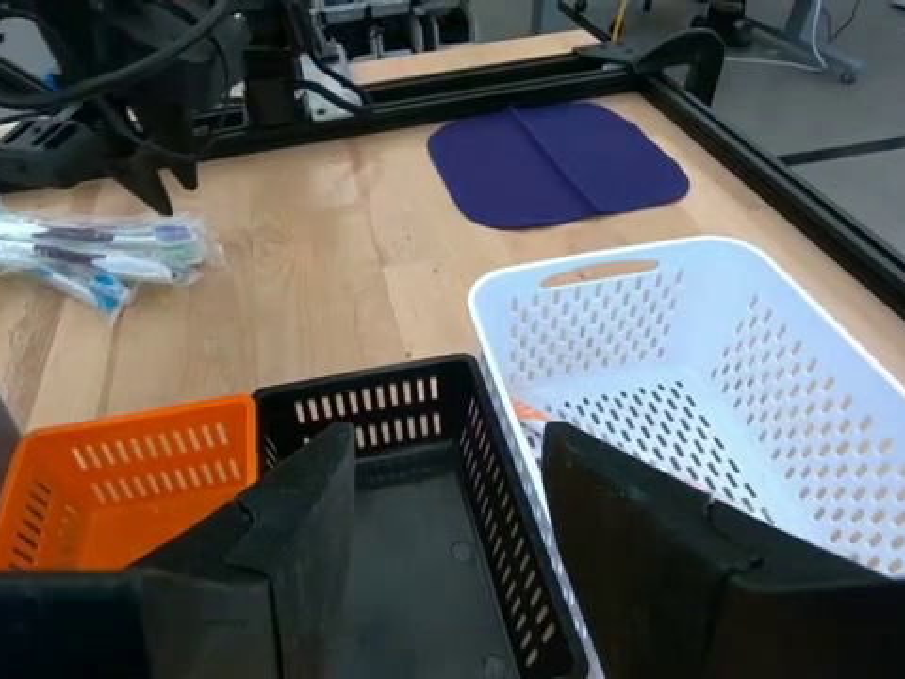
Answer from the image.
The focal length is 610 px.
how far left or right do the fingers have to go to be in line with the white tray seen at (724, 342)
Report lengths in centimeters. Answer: 16.8 cm right
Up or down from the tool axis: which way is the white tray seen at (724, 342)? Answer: down
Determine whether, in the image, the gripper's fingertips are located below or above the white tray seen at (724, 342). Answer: below
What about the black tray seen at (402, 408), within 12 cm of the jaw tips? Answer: no
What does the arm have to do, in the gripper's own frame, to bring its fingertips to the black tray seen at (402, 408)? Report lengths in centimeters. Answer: 0.3 cm left / 8.4 cm down / 18.2 cm forward
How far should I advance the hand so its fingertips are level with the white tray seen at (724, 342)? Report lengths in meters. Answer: 0.205 m
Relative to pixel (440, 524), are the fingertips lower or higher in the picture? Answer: higher
